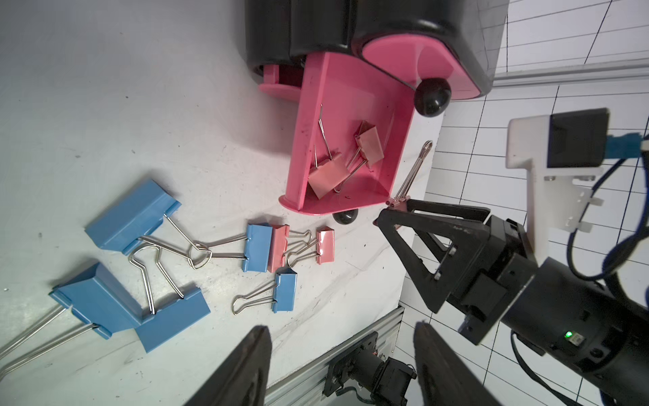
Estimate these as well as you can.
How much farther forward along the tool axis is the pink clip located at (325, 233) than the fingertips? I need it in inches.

The pink clip located at (325, 233): 9.1 in.

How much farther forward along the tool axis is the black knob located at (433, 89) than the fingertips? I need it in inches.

The black knob located at (433, 89): 5.5 in.

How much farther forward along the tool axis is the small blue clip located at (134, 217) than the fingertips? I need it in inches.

The small blue clip located at (134, 217): 3.1 in.

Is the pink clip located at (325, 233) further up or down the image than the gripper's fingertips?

In the image, the pink clip located at (325, 233) appears further up.

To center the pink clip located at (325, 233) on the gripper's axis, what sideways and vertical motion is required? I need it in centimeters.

Go 1.2 cm left and 10.9 cm down.

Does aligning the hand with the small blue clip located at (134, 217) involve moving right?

No.

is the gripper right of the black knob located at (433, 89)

No.

